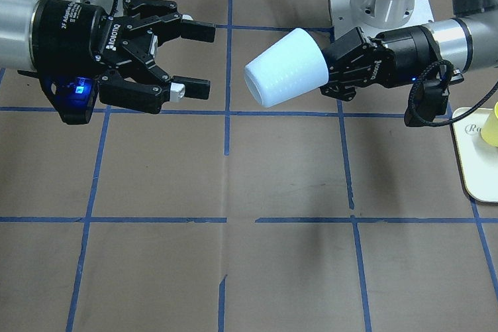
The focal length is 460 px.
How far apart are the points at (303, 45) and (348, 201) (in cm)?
41.9
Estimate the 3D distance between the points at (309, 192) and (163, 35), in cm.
47.0
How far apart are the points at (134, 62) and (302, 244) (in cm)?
49.5
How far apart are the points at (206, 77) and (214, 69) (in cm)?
3.1
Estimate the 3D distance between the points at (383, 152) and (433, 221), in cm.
16.7
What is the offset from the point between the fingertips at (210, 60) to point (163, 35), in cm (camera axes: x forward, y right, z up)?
1.5, -5.3, 3.1
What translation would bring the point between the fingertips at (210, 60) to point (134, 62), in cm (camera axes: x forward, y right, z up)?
-3.7, -7.2, -0.9
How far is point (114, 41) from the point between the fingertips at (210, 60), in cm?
10.0
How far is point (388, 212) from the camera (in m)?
0.875
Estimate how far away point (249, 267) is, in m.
0.808
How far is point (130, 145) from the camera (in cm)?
91.9
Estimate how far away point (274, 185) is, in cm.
89.2
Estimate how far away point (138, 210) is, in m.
0.855
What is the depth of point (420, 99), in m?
0.556
